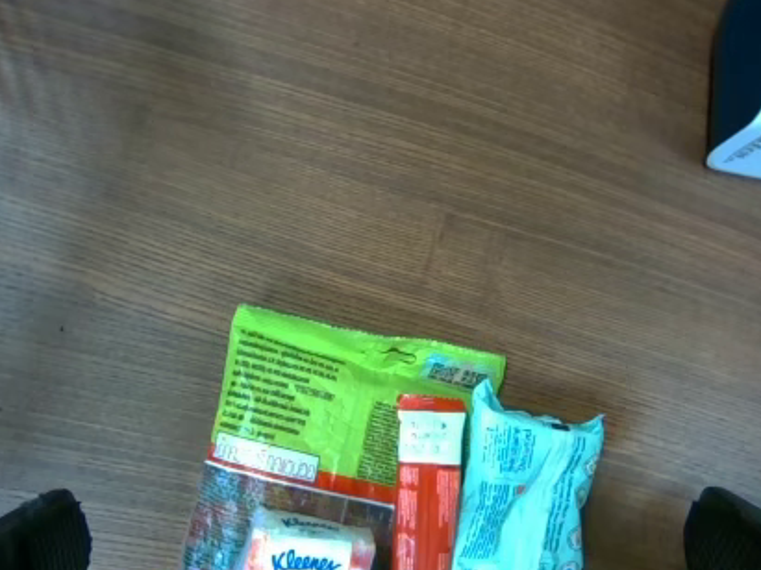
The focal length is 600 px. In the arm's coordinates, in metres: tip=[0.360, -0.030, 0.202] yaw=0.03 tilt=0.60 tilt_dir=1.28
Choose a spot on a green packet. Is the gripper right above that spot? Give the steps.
Green packet: at (317, 376)
Going straight down, the gripper lands at: (299, 426)
Offset right in the image ≈ 0.008 m
Offset up in the image ≈ 0.024 m
Image right, in the arm's axes = (cos(yaw), sin(yaw)) = (cos(0.03), sin(0.03)) = (1.000, 0.030)
Image up, in the arm's axes = (-sin(yaw), cos(yaw)) = (-0.030, 1.000)
Move = offset right × image right + offset up × image up = 0.008 × (1.000, 0.030) + 0.024 × (-0.030, 1.000) = (0.007, 0.024) m
Target = tip + move = (0.360, -0.030) + (0.007, 0.024) = (0.367, -0.006) m
Distance to move = √(0.007² + 0.024²) = 0.025 m
Lined up (within 0.02 m)? 0.025 ≥ 0.02, so no
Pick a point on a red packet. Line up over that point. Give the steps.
Red packet: at (432, 417)
Going straight down, the gripper lands at: (299, 426)
Offset right in the image ≈ 0.063 m
Offset up in the image ≈ 0.004 m
Image right, in the arm's axes = (cos(yaw), sin(yaw)) = (cos(0.03), sin(0.03)) = (1.000, 0.030)
Image up, in the arm's axes = (-sin(yaw), cos(yaw)) = (-0.030, 1.000)
Move = offset right × image right + offset up × image up = 0.063 × (1.000, 0.030) + 0.004 × (-0.030, 1.000) = (0.063, 0.006) m
Target = tip + move = (0.360, -0.030) + (0.063, 0.006) = (0.423, -0.024) m
Distance to move = √(0.063² + 0.006²) = 0.063 m
Lined up before moving (within 0.02 m)? 0.063 ≥ 0.02, so no
